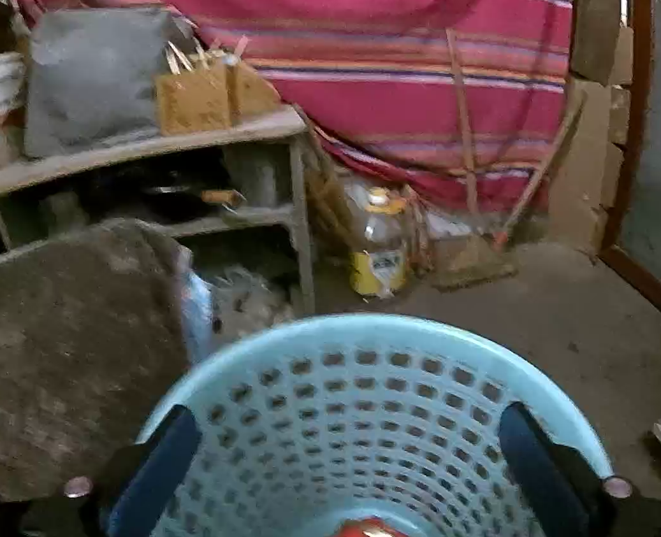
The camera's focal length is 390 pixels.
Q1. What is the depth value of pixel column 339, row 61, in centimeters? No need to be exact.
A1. 103 centimeters, roughly.

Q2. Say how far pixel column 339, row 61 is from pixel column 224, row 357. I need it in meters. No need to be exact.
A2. Around 1.03 meters, point to point.

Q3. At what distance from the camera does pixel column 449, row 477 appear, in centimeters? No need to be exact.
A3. Around 29 centimeters.

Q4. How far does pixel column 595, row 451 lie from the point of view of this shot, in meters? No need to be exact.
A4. Approximately 0.16 meters.

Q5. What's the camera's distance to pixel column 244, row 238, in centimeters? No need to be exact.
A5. The camera is 109 centimeters from pixel column 244, row 238.

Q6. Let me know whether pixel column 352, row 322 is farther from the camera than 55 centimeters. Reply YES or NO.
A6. NO

